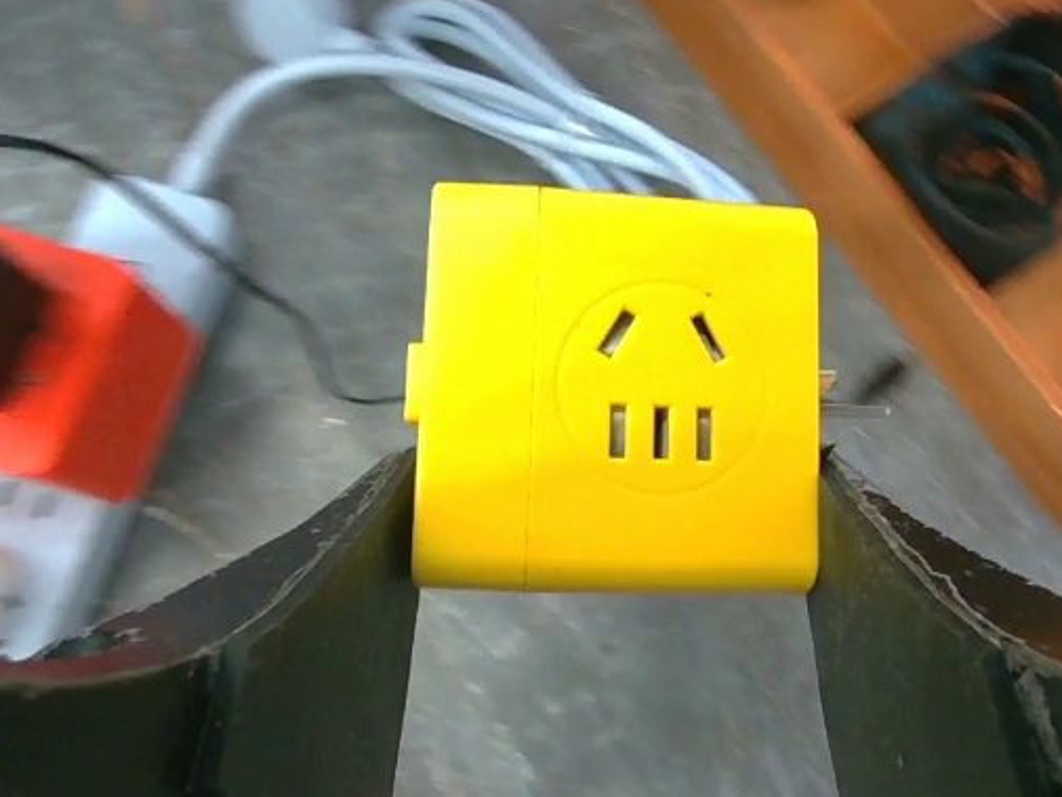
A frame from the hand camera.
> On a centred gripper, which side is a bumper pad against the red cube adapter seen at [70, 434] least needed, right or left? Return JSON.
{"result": "right"}
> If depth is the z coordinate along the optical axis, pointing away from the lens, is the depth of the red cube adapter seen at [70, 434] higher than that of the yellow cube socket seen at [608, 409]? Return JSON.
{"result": "yes"}
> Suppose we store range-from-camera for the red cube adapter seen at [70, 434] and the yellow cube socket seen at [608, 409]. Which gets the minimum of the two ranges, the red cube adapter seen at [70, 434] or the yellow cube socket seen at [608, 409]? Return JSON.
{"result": "the yellow cube socket"}
